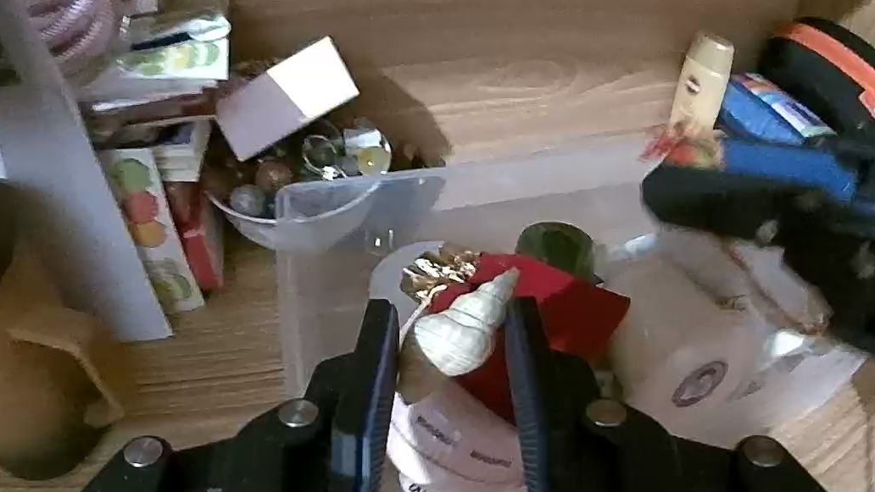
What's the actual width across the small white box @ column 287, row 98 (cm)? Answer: about 3.4 centimetres
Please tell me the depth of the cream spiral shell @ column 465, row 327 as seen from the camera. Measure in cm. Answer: about 11.7 centimetres
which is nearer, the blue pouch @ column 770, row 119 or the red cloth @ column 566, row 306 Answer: the red cloth
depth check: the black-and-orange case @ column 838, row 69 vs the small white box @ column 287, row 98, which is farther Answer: the black-and-orange case
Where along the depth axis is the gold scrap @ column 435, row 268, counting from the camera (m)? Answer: about 0.219 metres
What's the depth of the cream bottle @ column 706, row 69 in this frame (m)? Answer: about 0.373 metres
